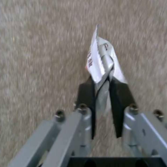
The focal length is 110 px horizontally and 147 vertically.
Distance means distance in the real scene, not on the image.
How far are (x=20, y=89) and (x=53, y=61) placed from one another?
1.84 inches

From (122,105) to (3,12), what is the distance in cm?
18.9

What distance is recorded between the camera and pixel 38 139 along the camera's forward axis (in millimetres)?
66

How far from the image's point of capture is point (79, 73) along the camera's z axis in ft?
0.479

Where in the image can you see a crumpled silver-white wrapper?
(100, 59)

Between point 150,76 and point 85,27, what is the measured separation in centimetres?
9.5

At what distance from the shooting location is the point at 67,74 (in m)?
0.146

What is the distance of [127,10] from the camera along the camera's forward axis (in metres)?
0.155

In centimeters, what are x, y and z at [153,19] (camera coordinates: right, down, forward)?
(9.5, -6.5, 14.7)

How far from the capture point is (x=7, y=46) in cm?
15.8

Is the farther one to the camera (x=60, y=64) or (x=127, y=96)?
(x=60, y=64)

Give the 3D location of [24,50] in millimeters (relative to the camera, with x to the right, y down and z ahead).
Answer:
(-77, -33, 155)

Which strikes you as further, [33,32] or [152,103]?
[33,32]

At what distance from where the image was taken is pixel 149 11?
15.2 cm

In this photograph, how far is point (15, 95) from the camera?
14.3 centimetres

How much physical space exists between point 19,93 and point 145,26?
0.174 m

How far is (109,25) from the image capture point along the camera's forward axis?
0.151m

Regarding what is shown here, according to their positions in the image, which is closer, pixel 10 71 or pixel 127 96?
pixel 127 96
